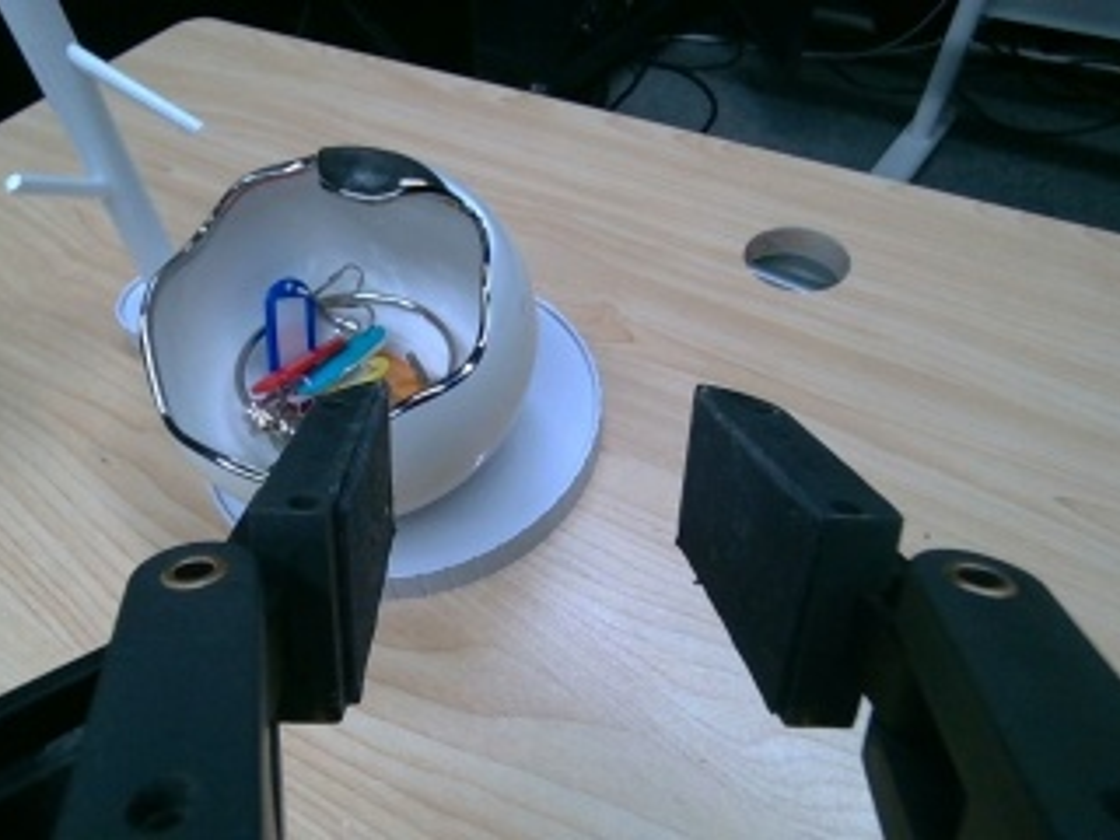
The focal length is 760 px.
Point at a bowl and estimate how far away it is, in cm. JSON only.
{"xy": [348, 222], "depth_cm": 30.2}
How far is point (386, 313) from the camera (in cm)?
32.1
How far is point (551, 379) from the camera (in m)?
0.32
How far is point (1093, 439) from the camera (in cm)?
29.1
